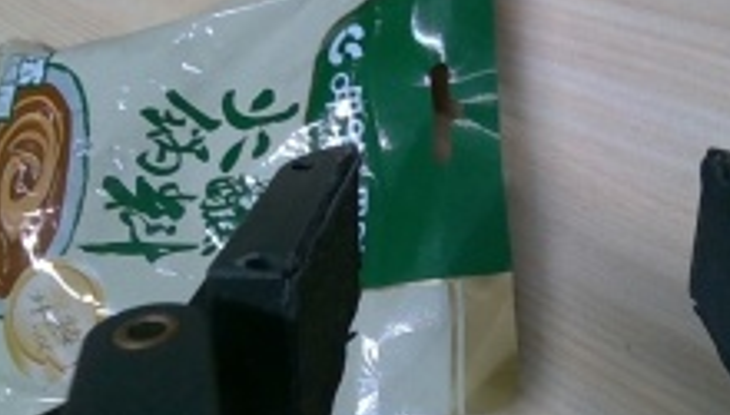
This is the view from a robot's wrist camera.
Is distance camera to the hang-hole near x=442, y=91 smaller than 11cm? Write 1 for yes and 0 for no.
0
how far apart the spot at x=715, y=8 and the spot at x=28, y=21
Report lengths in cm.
Best guess: 23.3cm.
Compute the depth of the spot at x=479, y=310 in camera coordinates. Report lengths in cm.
That's 14.8cm.
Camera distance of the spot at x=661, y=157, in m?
It's roughly 0.149m from the lens.
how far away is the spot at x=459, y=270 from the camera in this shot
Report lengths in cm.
About 15.1cm from the camera.
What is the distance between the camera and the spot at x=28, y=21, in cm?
I'd estimate 27.1cm.
